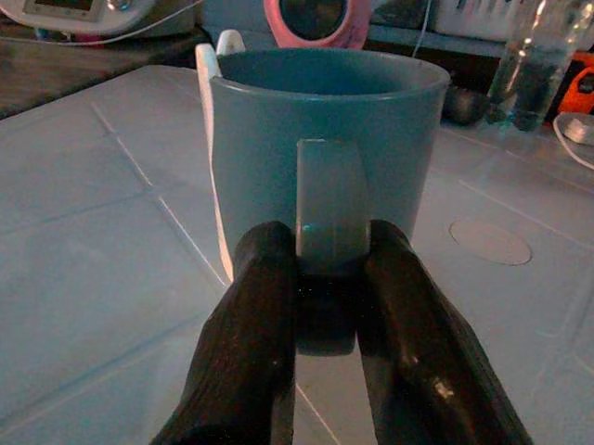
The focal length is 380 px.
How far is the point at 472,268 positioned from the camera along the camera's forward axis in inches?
7.57

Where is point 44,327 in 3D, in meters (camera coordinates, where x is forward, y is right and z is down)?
(0.143, -0.096, 0.042)

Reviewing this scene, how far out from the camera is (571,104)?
1.358ft

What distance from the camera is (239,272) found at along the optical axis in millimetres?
72

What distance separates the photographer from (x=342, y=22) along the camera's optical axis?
0.44 m

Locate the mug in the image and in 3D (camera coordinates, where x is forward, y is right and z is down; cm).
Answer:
(320,158), at (8.4, 0.5, -1.3)

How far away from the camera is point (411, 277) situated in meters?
0.07

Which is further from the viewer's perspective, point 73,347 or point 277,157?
point 73,347

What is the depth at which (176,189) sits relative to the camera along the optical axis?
9.18 inches

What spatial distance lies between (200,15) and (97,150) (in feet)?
1.86

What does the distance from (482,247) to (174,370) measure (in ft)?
0.55

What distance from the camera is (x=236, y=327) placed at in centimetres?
6.0

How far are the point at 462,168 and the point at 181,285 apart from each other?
0.760 ft

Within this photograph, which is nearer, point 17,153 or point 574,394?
point 574,394

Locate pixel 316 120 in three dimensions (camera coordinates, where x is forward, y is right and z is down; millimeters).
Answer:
(89, 4, -23)

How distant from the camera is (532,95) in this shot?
382mm

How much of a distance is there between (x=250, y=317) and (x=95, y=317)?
11.5cm

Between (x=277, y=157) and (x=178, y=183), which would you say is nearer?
(x=277, y=157)
